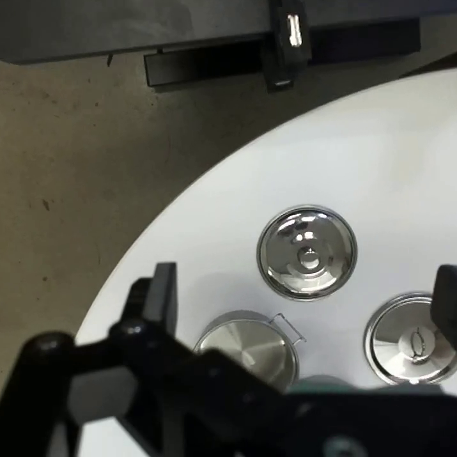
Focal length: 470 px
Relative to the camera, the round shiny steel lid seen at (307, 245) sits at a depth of 450 mm.
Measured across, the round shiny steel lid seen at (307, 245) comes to 95 mm.
